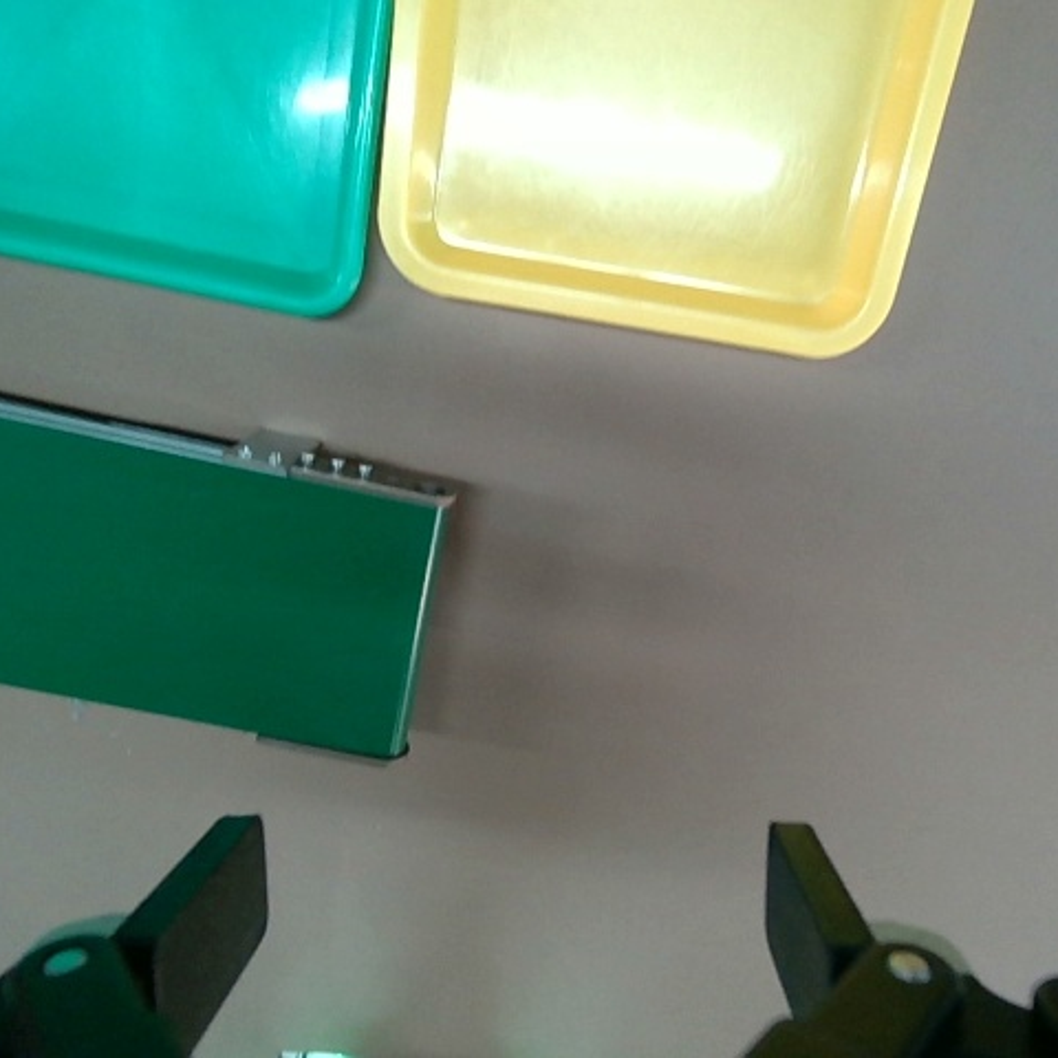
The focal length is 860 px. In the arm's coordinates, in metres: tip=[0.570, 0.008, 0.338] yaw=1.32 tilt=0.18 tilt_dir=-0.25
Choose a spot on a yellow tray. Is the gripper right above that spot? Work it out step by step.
Yellow tray: pixel (679, 166)
Spot straight below the gripper: (554, 460)
Offset right in the image ~ 0.068 m
Offset up in the image ~ 0.156 m
Image right, in the arm's axes = (cos(yaw), sin(yaw)) = (cos(1.32), sin(1.32)) = (0.248, 0.969)
Image up, in the arm's axes = (-sin(yaw), cos(yaw)) = (-0.969, 0.248)
Move = offset right * image right + offset up * image up = 0.068 * (0.248, 0.969) + 0.156 * (-0.969, 0.248) = (-0.134, 0.105) m
Goal = tip + move = (0.570, 0.008) + (-0.134, 0.105) = (0.436, 0.113) m
Distance to move = sqrt((-0.134)**2 + 0.105**2) = 0.170 m
Lined up (within 0.02 m)? 0.170 >= 0.02, so no
